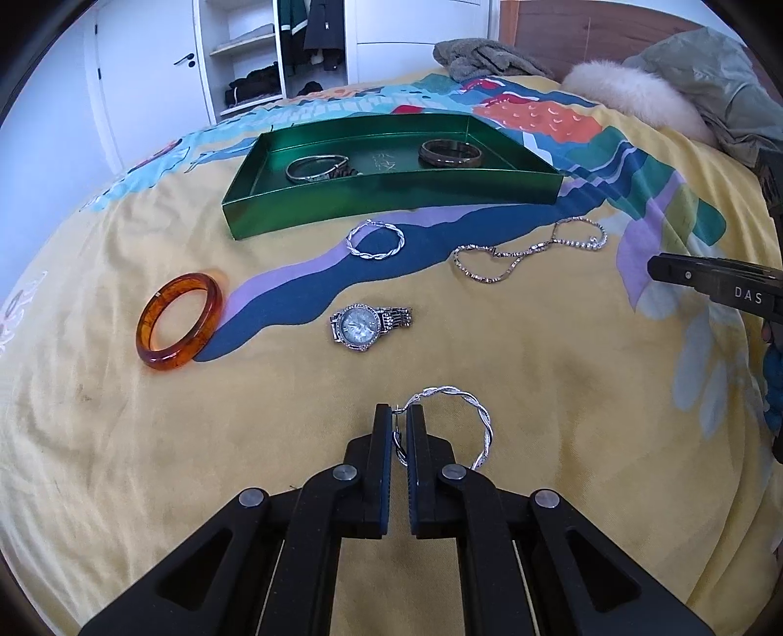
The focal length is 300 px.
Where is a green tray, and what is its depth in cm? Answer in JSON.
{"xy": [262, 202], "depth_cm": 19.3}
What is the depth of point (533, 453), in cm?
11.9
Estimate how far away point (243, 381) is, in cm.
14.2
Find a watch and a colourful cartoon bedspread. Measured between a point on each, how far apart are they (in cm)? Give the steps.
Watch: pixel (357, 325), depth ~ 15.9 cm
Colourful cartoon bedspread: pixel (621, 387), depth ~ 13.4 cm
Offset in the image plane ~ 15.1 cm
Depth offset = 15.9 - 13.4 = 2.5 cm
Straight-line distance = sqrt(offset in the image plane**2 + depth offset**2) = sqrt(15.1**2 + 2.5**2) = 15.3 cm
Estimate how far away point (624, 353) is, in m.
0.146
